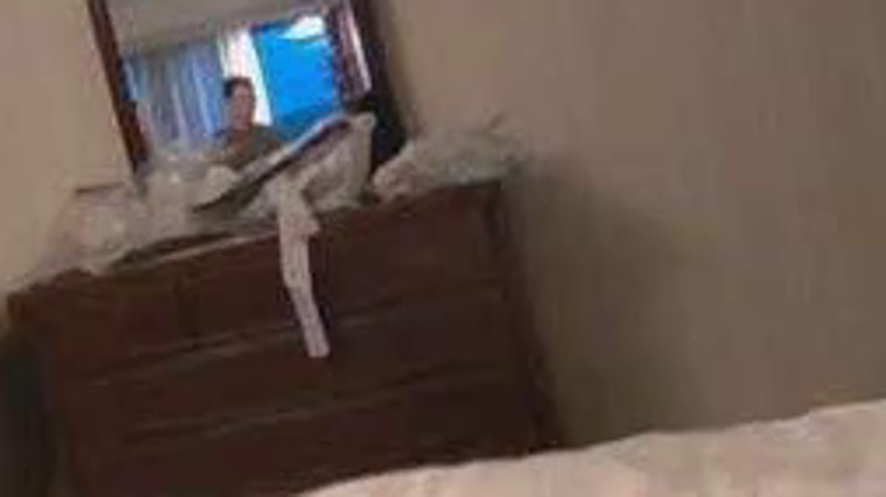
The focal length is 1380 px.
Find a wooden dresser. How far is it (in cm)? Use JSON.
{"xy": [190, 397], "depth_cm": 318.9}
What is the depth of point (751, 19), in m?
3.435
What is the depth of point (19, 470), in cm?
349.8
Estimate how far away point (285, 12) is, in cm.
349.6
